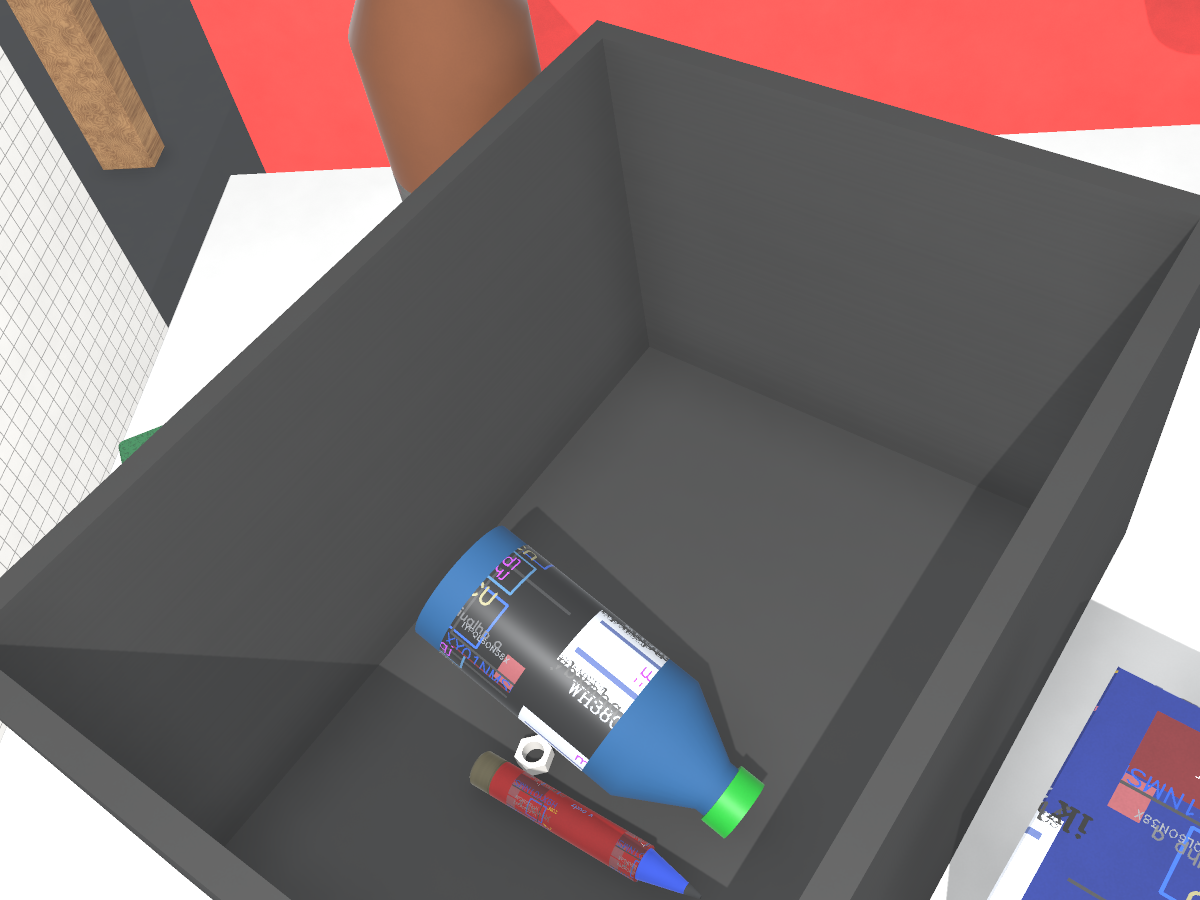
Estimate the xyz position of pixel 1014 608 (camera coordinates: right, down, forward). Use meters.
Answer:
(0.125, 0.048, 0.372)

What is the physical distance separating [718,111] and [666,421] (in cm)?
20.1

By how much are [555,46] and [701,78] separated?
35.8cm

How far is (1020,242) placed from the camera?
52.1 cm

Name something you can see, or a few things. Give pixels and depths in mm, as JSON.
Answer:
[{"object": "nut", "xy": [532, 745], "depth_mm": 596}, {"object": "bottle", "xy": [584, 681], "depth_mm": 537}]

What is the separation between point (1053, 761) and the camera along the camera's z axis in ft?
1.852

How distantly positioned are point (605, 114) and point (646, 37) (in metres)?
0.047

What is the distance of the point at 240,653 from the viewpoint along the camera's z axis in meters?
0.542

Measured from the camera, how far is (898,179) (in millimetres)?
536

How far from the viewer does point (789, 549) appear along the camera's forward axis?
650mm

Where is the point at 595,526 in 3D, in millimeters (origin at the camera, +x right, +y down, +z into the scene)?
(-2, 42, 676)

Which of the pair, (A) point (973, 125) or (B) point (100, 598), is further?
(A) point (973, 125)

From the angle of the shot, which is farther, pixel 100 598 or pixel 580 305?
pixel 580 305

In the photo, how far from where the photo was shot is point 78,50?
2.299 meters

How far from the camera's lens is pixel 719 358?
0.716m

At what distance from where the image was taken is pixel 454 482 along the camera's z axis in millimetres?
631

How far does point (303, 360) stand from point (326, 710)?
20.5cm

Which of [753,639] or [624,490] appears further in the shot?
[624,490]
